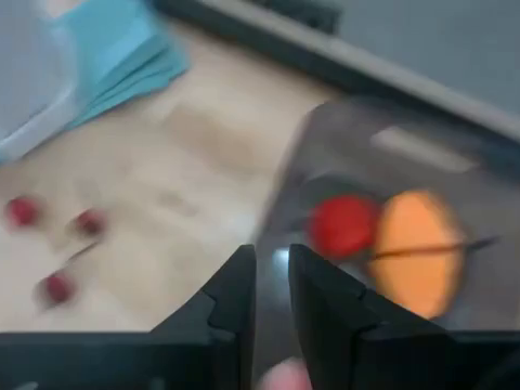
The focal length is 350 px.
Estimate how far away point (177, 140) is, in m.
0.29
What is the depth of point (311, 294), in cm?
8.0
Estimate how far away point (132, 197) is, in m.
0.28
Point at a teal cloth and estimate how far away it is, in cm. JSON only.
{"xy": [130, 55], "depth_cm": 28.9}
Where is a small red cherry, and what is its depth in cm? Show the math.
Location: (22, 206)
Endpoints: (7, 213), (38, 209)
Apparent size = √((38 − 7)² + (213 − 209)²) = 31 px
Physical size ≈ 2.2 cm
Distance = focal length × physical size ÷ apparent size = 350 × 2.2 ÷ 31 = 24.8 cm
